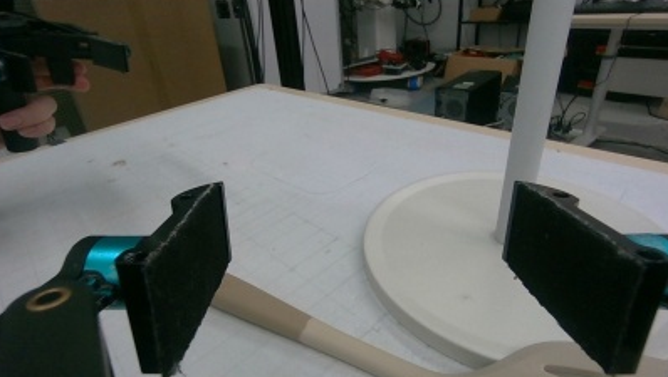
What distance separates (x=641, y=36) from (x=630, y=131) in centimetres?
58.4

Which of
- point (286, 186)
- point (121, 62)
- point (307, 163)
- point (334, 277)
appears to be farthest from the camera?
point (307, 163)

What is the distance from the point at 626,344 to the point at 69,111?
8.958 ft

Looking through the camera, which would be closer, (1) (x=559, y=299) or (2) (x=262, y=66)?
(1) (x=559, y=299)

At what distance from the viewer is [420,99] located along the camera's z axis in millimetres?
2791

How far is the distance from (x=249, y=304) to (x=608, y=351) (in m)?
0.192

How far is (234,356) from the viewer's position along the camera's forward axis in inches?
8.25

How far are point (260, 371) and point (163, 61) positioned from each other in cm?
197.6

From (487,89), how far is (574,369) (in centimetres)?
180.0

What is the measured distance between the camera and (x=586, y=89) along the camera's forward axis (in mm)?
2563

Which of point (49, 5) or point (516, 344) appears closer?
point (516, 344)

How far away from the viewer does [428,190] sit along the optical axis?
32.6 cm

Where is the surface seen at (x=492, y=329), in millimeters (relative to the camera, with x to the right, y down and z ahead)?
(85, 76, 197)

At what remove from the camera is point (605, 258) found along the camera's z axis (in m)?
0.068

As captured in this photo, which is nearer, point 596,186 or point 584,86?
point 596,186

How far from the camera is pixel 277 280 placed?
260mm

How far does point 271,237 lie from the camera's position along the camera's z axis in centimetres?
30.7

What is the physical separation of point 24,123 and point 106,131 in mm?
325

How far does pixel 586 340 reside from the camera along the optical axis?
7.4cm

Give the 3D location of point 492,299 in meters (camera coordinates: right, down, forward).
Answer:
(0.093, 0.065, 0.215)

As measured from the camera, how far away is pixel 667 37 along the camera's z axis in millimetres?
1572

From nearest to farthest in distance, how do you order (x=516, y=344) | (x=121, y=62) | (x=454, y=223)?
1. (x=516, y=344)
2. (x=454, y=223)
3. (x=121, y=62)

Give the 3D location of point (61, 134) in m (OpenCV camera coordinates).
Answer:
(-1.634, -0.322, 2.147)
